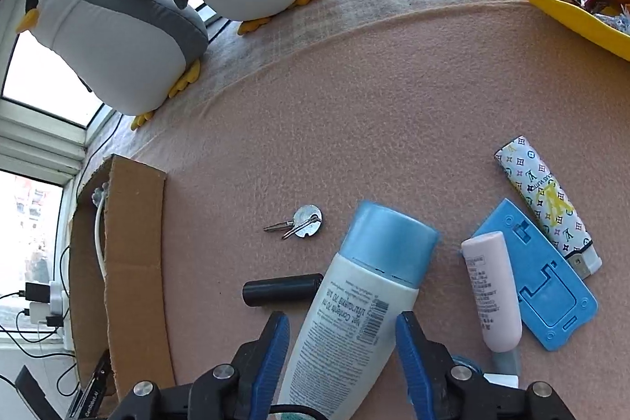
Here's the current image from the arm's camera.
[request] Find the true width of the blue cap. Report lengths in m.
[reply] Maybe 0.029 m.
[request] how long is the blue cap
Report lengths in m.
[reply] 0.040 m.
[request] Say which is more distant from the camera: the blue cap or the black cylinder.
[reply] Probably the black cylinder.
